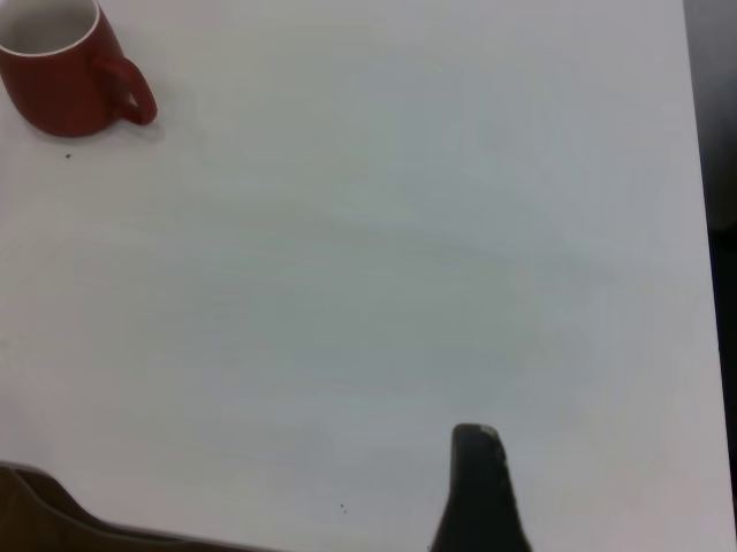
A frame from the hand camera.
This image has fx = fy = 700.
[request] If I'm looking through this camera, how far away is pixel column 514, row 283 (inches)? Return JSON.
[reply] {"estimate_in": 21.2}
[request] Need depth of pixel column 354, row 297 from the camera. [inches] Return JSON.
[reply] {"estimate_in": 20.7}
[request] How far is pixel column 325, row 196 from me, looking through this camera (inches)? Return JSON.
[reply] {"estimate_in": 22.4}
